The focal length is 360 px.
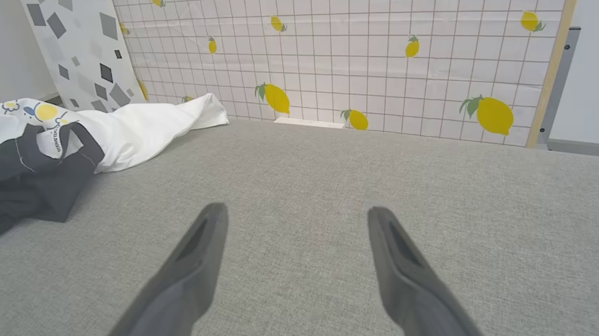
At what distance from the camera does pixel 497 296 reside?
0.229 metres

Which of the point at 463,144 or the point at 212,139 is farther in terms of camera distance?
the point at 212,139

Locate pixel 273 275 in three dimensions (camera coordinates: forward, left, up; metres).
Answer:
(0.259, 0.019, -0.080)

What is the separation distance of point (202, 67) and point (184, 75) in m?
0.085

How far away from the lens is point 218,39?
1049 mm

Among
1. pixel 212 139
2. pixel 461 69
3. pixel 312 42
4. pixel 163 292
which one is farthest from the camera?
pixel 312 42

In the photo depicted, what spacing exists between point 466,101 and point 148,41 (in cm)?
97.2

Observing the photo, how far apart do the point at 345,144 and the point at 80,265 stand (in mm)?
308

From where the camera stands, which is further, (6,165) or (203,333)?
(6,165)

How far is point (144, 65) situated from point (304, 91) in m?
0.598

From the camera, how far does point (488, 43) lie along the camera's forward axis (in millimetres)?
786

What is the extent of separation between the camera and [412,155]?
404mm

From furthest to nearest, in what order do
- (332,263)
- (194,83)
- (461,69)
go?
(194,83), (461,69), (332,263)

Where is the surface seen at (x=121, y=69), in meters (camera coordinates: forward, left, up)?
(1.262, 0.642, 0.357)

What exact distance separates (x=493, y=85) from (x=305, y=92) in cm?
46.7

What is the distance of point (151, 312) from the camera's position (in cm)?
6.7

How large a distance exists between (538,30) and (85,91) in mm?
1515

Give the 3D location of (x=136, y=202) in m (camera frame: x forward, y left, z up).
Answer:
(0.354, 0.166, -0.035)

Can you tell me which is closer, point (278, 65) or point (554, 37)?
point (554, 37)

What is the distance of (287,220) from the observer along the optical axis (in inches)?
12.16

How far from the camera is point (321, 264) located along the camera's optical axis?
264 mm

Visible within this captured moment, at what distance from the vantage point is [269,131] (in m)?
0.501

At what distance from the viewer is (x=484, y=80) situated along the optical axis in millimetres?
824
